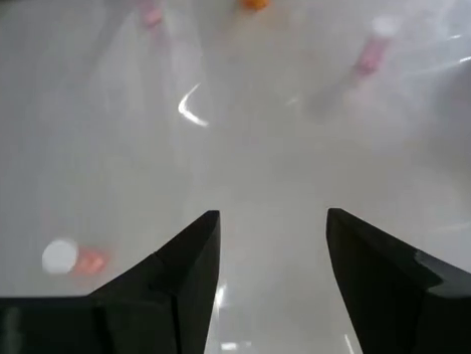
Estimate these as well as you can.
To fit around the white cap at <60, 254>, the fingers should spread 3.6 centimetres.
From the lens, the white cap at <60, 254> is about 32.4 centimetres away.
